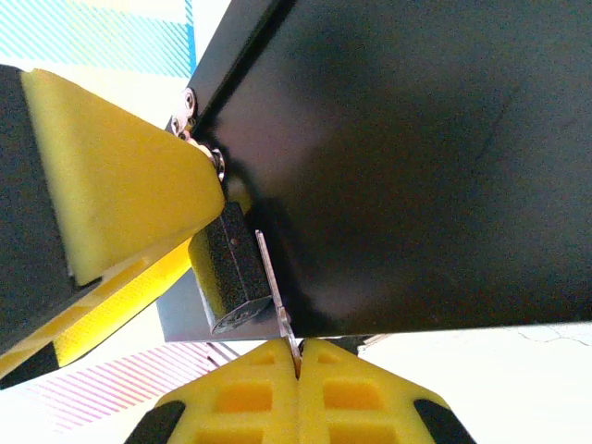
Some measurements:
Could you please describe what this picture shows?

A close-up view shows yellow gripper parts around a large black flat-sided object, with a small dark block and a thin metal piece near it on a pale surface.

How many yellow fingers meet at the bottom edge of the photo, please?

Two

Where along the depth axis is the key at pixel (275, 291), counting from the camera? (in millimeters) Return JSON.

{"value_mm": 91}

What's the distance between the key at pixel (275, 291) and the surface at (76, 43)? (in millimeters) Return JSON.

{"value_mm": 577}

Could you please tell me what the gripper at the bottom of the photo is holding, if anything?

A thin, silvery metal piece, possibly a key

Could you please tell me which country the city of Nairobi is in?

Kenya

